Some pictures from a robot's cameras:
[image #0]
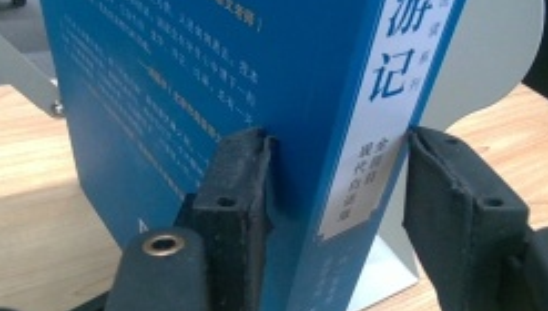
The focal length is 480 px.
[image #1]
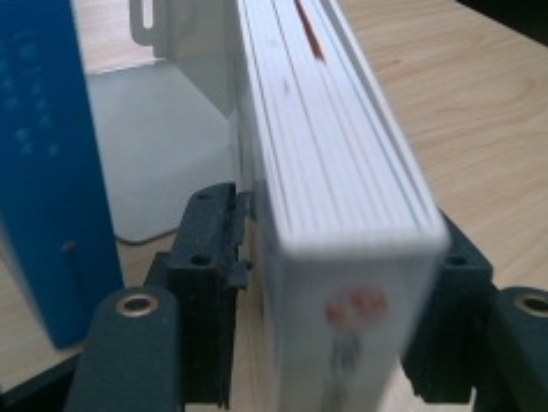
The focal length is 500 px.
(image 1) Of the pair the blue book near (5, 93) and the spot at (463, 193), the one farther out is the spot at (463, 193).
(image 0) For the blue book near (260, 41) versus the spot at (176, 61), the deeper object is the spot at (176, 61).
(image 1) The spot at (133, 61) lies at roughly 30.9 cm from the camera.
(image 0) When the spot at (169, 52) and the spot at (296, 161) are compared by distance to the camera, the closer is the spot at (296, 161).
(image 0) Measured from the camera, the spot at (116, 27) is 16.1 cm away.
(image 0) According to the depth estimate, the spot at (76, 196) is 26.9 cm from the camera.
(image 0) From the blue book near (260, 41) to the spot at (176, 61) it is 4.3 cm.
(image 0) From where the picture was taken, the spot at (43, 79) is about 23.7 cm away.
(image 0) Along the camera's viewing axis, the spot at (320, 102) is 7.7 cm out.
